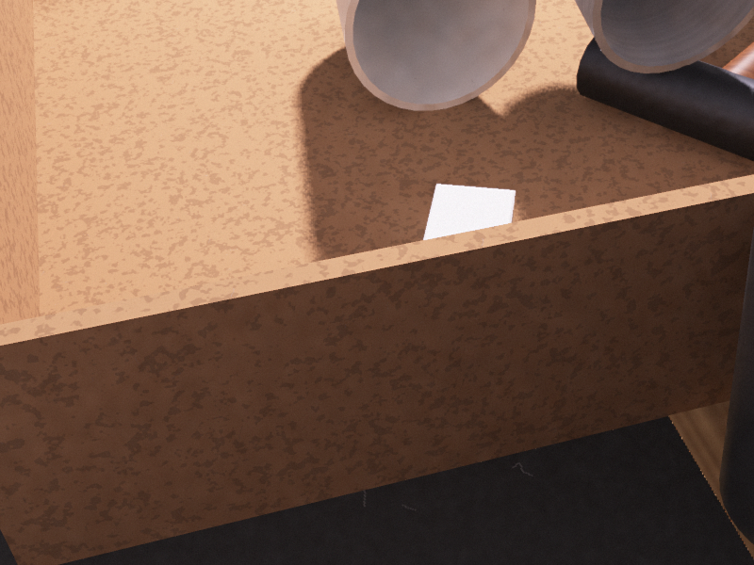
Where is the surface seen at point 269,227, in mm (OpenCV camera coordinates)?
(-37, -19, 335)

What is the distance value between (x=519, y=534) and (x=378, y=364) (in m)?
0.06

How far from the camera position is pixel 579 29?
43.3 centimetres

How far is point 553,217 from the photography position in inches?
8.59

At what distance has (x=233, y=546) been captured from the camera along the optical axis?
244 mm

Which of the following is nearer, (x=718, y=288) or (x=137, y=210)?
(x=718, y=288)

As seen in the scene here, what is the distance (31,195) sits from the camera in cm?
33.9

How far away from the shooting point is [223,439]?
22.9 cm

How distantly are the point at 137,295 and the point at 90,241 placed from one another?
0.114 ft

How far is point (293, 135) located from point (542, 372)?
0.17 metres

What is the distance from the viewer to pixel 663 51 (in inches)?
14.04

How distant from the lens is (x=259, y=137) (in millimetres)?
376

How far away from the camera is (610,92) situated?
371 mm

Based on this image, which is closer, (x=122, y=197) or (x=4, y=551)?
(x=4, y=551)

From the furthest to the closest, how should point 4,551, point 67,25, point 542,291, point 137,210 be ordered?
point 67,25
point 137,210
point 4,551
point 542,291

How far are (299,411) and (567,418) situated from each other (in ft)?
0.25

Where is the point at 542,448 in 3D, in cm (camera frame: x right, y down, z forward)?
(4.5, 4.5, 26.4)

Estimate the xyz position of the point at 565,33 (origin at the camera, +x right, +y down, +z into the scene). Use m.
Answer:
(0.083, -0.110, 0.431)

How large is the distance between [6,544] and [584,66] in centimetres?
26.0

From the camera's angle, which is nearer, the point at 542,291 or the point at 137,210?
the point at 542,291

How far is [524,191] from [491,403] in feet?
0.39

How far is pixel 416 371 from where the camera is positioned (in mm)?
231

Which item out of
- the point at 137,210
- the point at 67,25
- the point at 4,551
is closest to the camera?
the point at 4,551
